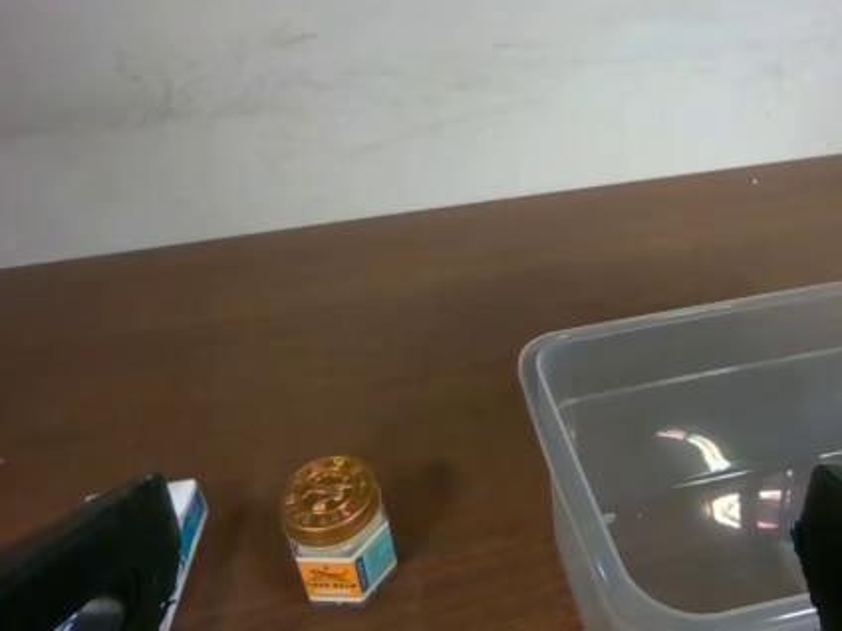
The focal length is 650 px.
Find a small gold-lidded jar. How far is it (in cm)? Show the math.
Pixel: (336, 522)
Edges: (291, 543), (385, 519)
Apparent span = √((385 - 291)² + (543 - 519)²) = 97 px
Actual span ≈ 3.7 cm
Depth = focal length · actual span / apparent span = 650 · 3.7 / 97 = 24.8 cm
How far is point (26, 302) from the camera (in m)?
0.518
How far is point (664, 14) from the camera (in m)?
0.585
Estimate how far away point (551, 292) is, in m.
0.478
